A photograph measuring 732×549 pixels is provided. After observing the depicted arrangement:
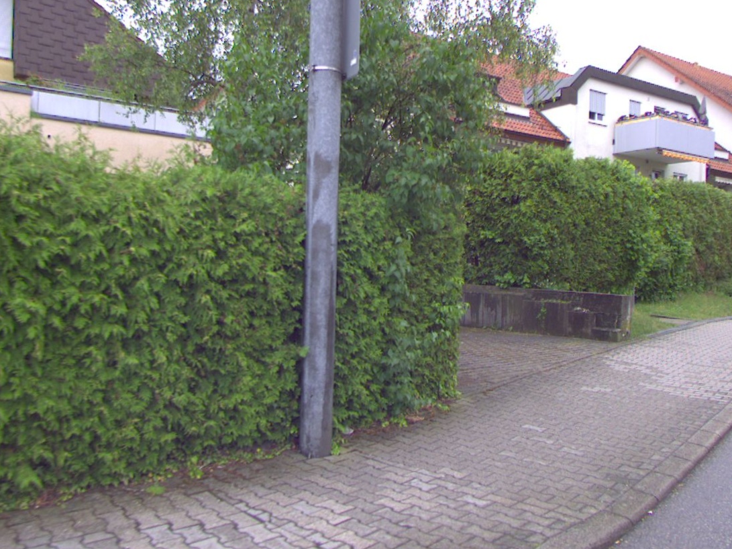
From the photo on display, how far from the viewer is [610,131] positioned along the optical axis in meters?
29.3

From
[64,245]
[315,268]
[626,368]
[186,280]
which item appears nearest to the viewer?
[64,245]

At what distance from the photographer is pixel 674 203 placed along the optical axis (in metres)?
18.8

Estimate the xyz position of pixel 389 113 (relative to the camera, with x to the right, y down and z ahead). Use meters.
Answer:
(0.23, -1.58, 6.77)

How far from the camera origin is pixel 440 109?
6125mm

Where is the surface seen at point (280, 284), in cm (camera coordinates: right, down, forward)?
(-63, 7, 483)

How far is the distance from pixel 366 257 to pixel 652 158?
29.1m

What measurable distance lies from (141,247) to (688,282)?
18.3m

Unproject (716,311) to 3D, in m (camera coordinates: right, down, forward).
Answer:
(8.90, 0.88, 17.82)

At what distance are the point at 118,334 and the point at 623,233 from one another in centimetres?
1231

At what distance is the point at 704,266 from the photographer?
20215mm

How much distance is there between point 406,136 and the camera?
6.61 metres

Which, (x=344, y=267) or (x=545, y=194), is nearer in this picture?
(x=344, y=267)

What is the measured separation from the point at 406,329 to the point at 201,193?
7.99ft

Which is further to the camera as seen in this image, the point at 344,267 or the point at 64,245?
the point at 344,267

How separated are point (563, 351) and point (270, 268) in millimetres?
6575

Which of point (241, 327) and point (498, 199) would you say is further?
point (498, 199)

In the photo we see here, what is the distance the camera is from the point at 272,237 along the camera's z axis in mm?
4729

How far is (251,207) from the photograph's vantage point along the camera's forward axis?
181 inches

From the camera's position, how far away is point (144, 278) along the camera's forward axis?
3920 millimetres

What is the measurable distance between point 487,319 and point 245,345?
31.7 feet

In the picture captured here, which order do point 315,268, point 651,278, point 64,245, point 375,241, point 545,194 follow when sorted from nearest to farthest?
point 64,245, point 315,268, point 375,241, point 545,194, point 651,278

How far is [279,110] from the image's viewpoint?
20.8ft
